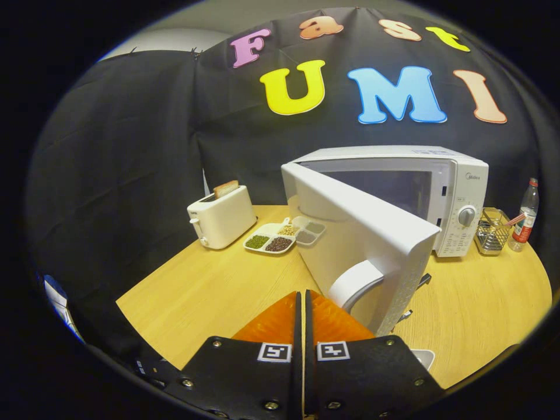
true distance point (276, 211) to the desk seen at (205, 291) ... 49 centimetres
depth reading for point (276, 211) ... 80 centimetres
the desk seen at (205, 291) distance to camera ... 39 centimetres
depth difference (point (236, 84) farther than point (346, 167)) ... 42 centimetres
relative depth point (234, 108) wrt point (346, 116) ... 18 centimetres
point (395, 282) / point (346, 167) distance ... 27 centimetres
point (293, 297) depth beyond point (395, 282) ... 3 centimetres
